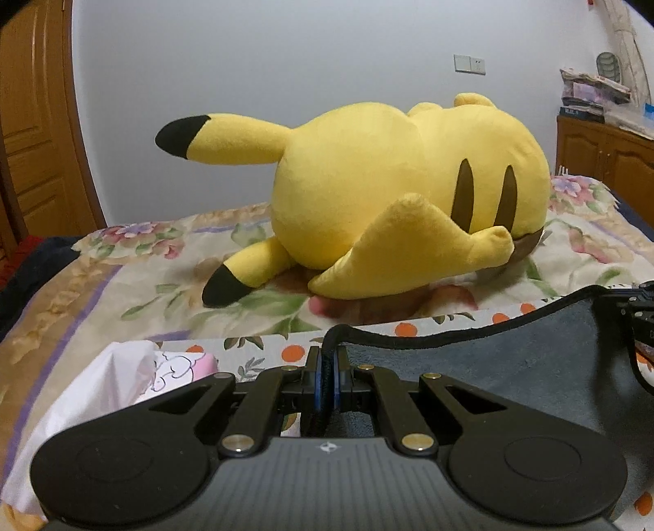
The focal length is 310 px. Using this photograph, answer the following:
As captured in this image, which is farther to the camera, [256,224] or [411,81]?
[411,81]

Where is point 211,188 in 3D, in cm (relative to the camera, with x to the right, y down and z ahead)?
(-57.5, -46.0, 135.7)

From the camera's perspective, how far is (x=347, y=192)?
298 millimetres

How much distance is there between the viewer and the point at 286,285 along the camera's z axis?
40.1 centimetres

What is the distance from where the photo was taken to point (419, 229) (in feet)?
0.808

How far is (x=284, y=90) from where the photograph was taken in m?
1.147

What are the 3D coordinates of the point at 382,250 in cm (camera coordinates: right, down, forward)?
(4.7, -2.8, 26.5)

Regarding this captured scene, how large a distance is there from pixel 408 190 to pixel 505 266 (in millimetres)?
193

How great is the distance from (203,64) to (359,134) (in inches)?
49.52

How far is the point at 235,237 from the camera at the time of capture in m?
0.553

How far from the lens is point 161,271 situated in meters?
0.468

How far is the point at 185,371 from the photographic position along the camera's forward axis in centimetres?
17.9

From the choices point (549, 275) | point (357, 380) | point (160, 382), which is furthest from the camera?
point (549, 275)

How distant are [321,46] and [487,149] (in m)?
1.170

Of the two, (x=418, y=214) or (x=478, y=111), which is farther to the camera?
(x=478, y=111)

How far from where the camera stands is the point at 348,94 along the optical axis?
1177 millimetres

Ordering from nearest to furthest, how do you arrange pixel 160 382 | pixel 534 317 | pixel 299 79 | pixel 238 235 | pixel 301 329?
pixel 160 382 → pixel 534 317 → pixel 301 329 → pixel 238 235 → pixel 299 79

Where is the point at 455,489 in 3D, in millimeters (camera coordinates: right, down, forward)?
(23, 39, 44)

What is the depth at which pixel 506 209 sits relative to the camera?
318 millimetres

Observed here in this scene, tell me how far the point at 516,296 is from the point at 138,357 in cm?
41.5

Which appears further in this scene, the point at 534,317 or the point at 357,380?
the point at 534,317

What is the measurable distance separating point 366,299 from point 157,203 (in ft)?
4.751

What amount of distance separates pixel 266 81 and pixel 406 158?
1166mm
